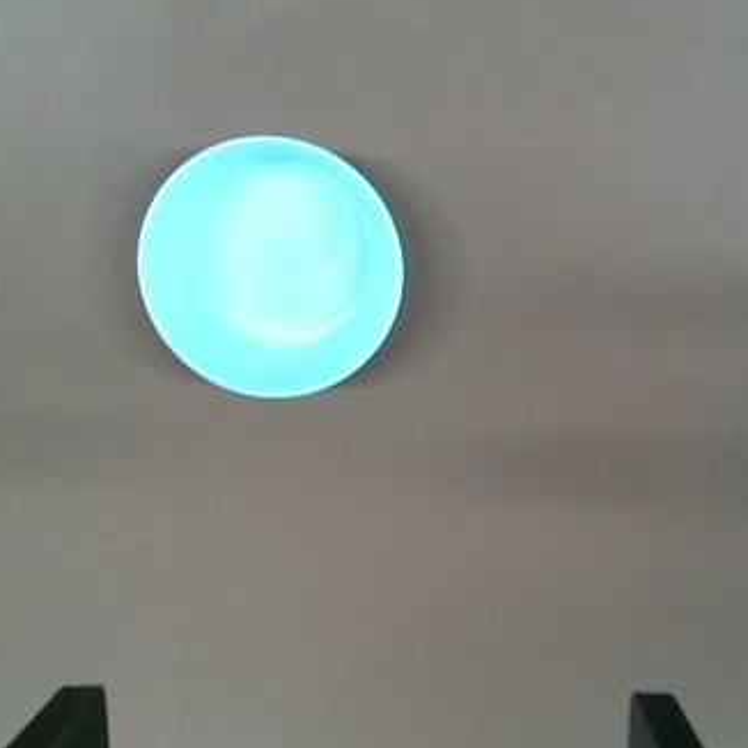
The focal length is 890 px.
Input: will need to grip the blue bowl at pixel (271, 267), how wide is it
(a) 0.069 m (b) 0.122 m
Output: (b)
